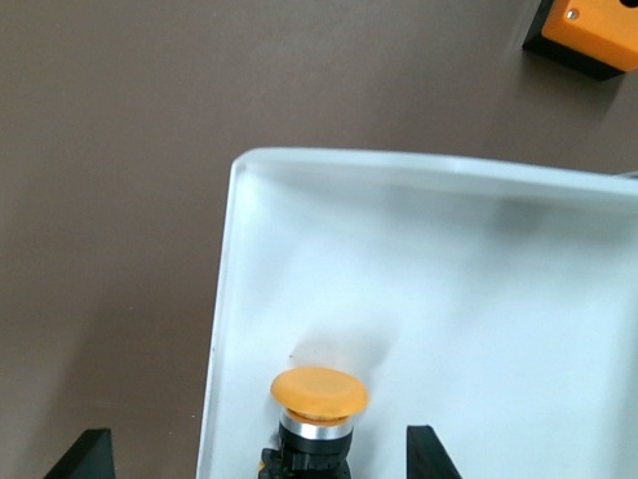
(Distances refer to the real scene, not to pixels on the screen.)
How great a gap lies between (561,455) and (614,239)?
3.85 inches

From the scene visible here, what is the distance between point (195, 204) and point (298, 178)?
236mm

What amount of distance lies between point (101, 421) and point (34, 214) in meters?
0.191

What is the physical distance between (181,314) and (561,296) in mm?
308

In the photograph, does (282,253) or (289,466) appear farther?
(282,253)

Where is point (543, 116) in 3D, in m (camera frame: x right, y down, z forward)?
(0.188, -0.103, 0.432)

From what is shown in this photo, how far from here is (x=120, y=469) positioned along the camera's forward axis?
0.432 metres

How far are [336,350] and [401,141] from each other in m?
0.257

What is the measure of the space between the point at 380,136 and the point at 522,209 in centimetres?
22.8

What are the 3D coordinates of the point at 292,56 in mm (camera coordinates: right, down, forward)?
(-22, -153, 419)

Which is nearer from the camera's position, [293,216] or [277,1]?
[293,216]

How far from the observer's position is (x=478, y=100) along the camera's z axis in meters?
0.429

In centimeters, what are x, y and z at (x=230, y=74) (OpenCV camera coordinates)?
(-7.4, -13.8, 41.8)

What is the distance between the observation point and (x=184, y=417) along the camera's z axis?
43.3 centimetres

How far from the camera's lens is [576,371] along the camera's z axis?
0.221 metres

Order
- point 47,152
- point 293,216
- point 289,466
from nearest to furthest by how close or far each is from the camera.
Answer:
point 289,466 < point 293,216 < point 47,152

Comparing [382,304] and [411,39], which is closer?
[382,304]

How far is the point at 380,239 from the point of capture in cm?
21.5

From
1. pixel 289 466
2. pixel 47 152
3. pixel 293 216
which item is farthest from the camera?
pixel 47 152

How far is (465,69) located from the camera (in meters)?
0.427

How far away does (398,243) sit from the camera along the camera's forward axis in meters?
0.215

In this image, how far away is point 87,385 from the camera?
0.426 metres

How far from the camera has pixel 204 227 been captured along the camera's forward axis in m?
0.425
